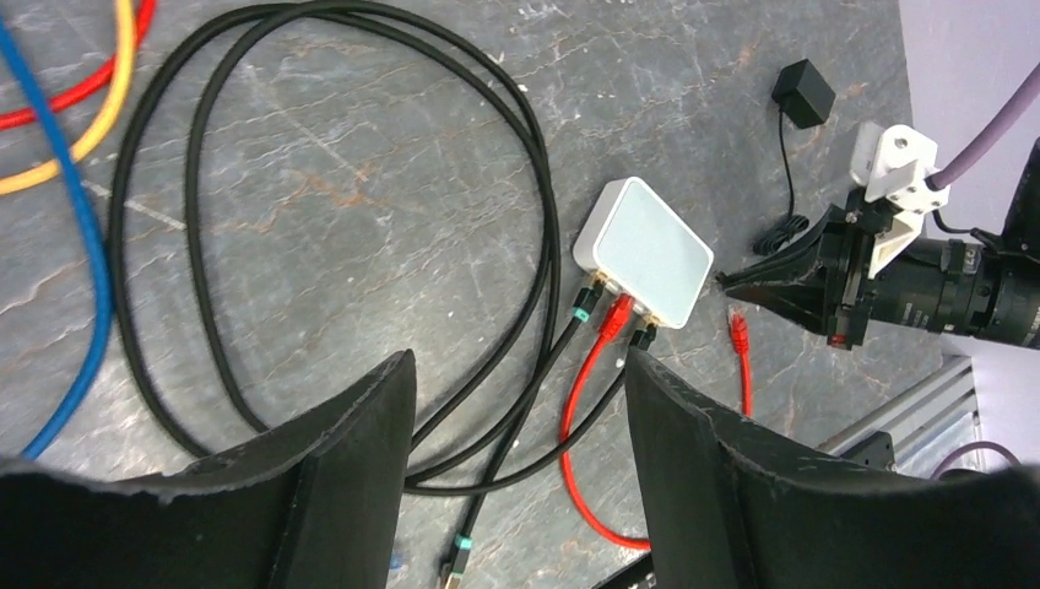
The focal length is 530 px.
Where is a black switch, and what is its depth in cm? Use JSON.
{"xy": [803, 95], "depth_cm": 45.7}
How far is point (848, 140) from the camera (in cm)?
53.1
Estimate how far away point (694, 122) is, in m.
0.43
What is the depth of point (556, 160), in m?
0.36
